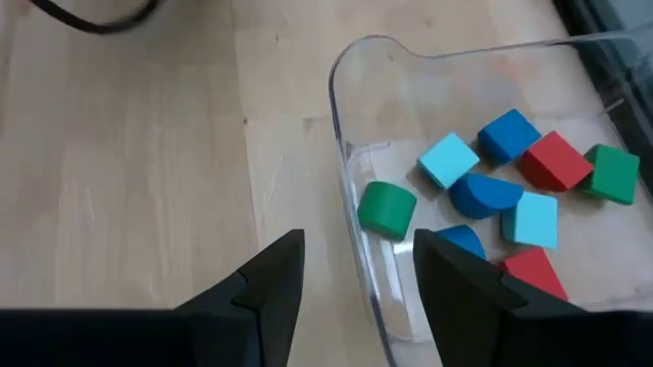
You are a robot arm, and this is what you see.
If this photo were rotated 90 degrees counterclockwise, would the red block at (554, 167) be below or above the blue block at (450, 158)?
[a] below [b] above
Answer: b
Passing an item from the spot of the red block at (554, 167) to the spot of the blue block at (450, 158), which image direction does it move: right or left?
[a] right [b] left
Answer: b
